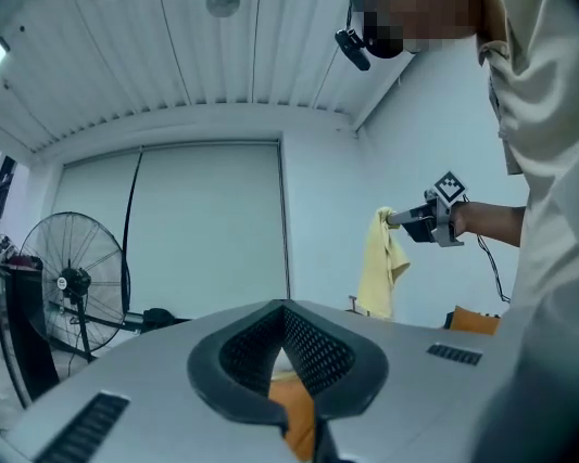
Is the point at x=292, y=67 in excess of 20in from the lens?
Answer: yes
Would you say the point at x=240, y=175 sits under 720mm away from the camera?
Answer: no
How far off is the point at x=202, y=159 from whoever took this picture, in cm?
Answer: 158.7cm
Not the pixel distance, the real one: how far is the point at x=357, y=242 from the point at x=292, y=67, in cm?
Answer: 190.0cm
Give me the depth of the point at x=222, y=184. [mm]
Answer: 1595mm
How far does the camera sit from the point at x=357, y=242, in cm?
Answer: 159.3cm
